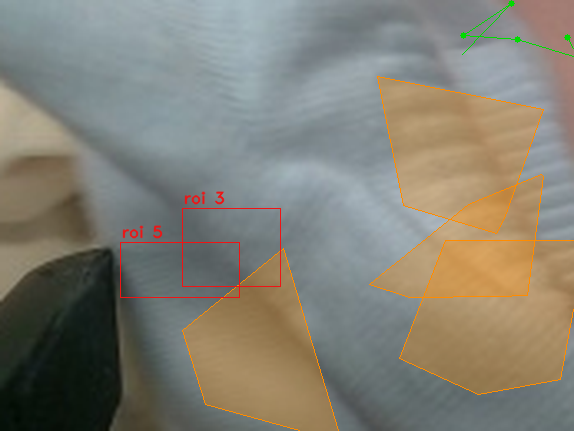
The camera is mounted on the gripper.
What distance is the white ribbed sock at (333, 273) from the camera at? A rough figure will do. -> Approx. 8 cm.
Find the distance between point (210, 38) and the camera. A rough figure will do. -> Approx. 8 cm.
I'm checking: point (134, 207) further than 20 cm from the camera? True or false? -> False.
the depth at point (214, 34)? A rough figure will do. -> Approx. 8 cm.
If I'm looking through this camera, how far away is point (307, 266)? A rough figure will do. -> Approx. 8 cm.
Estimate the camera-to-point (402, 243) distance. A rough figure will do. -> Approx. 8 cm.
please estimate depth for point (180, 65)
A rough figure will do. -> Approx. 8 cm.
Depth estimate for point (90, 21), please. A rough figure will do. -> Approx. 8 cm.
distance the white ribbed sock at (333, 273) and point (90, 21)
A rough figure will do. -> Approx. 4 cm.
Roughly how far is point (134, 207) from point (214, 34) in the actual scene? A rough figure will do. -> Approx. 3 cm.
